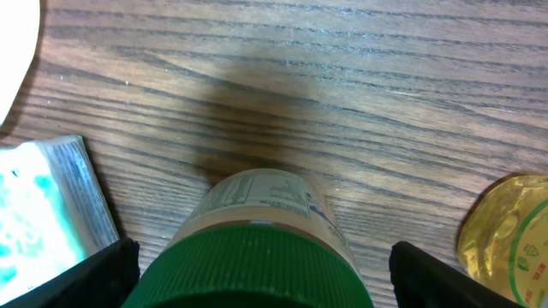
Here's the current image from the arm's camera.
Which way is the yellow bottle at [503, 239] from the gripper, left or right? Right.
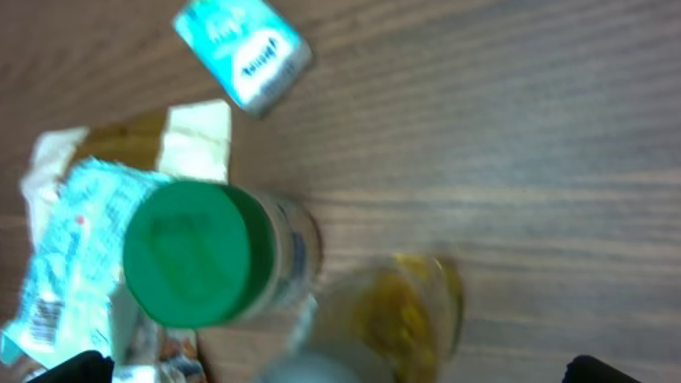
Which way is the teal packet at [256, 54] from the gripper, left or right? Left.
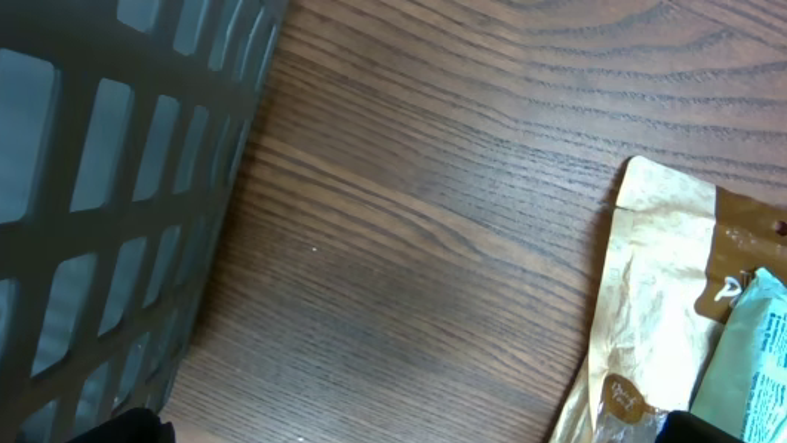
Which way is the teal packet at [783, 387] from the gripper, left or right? Right.
